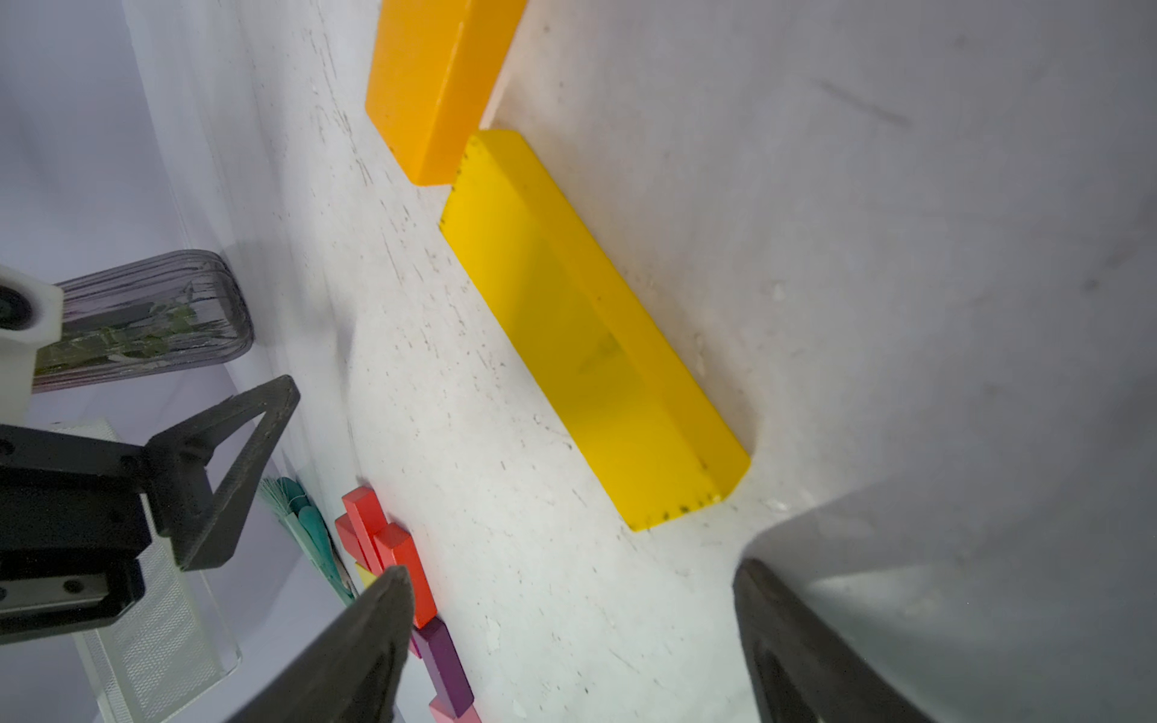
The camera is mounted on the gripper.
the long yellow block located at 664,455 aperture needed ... 3 cm
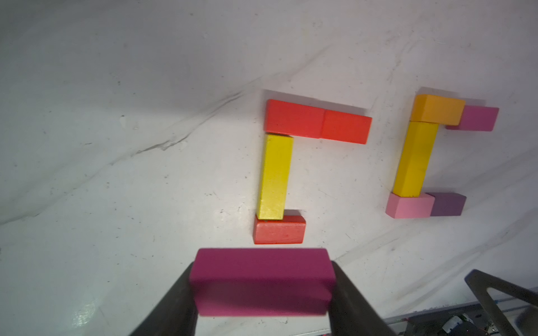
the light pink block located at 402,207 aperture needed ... 3 cm
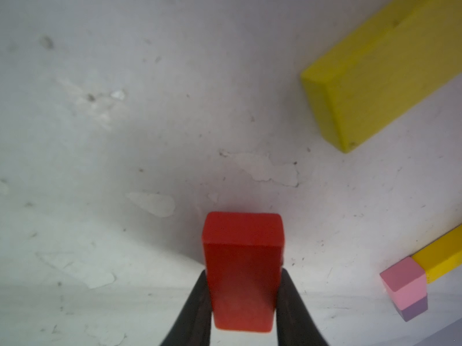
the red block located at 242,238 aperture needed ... 3 cm
